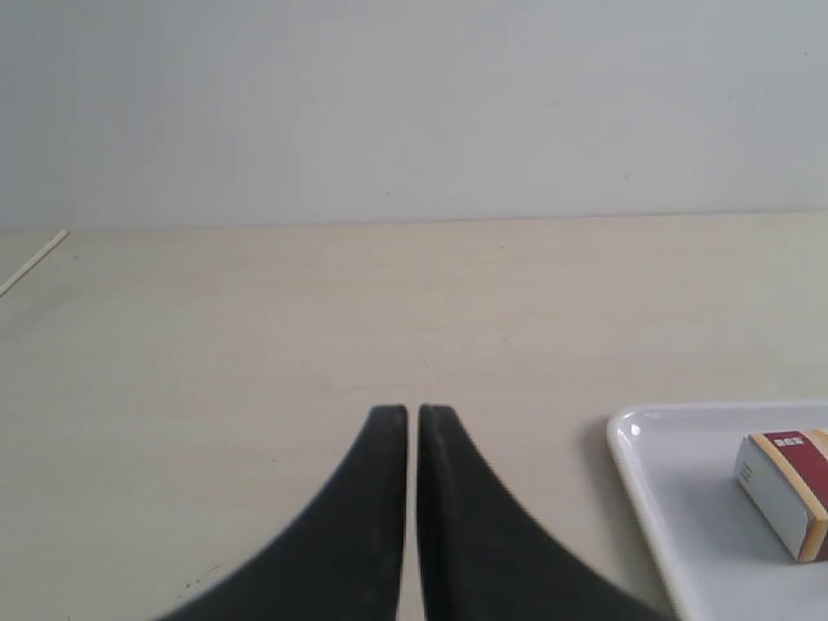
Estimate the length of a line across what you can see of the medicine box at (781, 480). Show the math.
True size ≈ 5.6 cm
Edges: (781, 431), (781, 544)
Size in pixels = 544 − 431 = 113 px
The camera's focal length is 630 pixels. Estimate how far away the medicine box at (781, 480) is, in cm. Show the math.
Distance = focal length × true size / size in pixels = 630 × 5.6 / 113 = 31.2 cm
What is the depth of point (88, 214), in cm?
69.3
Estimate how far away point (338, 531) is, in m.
0.075
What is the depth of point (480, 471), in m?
0.091
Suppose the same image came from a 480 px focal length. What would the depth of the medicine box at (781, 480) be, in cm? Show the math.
Distance = focal length × true size / size in pixels = 480 × 5.6 / 113 = 23.8 cm
